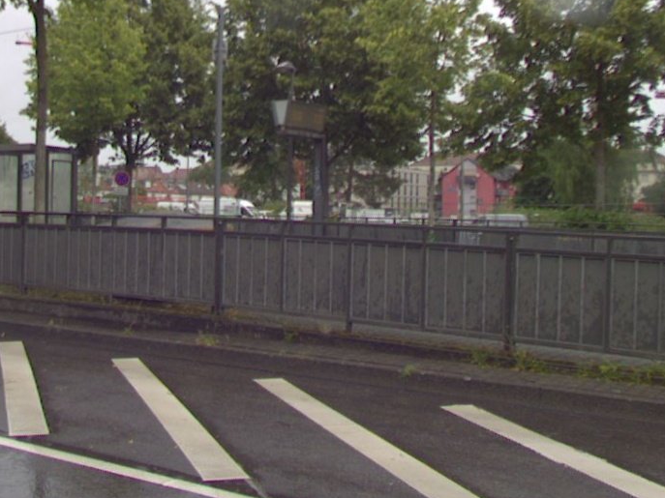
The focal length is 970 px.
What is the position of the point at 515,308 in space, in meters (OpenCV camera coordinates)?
(1.39, 0.44, 8.00)

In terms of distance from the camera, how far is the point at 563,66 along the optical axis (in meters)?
29.9

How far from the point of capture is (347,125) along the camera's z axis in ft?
123

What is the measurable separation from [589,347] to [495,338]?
0.70m

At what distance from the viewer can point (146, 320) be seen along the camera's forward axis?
379 inches

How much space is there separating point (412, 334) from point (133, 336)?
2.64 metres

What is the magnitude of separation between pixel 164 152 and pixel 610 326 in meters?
35.1

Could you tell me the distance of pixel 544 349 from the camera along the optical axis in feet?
26.6

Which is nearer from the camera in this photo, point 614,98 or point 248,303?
point 248,303

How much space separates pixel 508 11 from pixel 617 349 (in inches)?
992

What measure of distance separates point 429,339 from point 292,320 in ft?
4.29

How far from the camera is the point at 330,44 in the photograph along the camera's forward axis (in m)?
32.2

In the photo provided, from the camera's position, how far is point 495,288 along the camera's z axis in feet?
26.4

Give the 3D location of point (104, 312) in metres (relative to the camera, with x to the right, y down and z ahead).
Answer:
(-2.39, 0.66, 9.92)

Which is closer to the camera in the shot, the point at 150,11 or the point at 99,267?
the point at 99,267

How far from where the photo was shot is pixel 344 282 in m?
8.74

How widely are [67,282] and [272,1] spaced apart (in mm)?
26546

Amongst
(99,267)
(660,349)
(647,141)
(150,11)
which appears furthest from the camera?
(150,11)

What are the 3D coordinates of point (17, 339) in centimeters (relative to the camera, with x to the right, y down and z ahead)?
(-328, 94, 979)

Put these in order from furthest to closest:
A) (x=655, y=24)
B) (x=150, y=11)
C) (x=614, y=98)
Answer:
1. (x=150, y=11)
2. (x=614, y=98)
3. (x=655, y=24)

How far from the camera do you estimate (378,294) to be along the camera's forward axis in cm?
853

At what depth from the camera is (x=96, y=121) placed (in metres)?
25.6

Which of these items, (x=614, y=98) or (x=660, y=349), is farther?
(x=614, y=98)
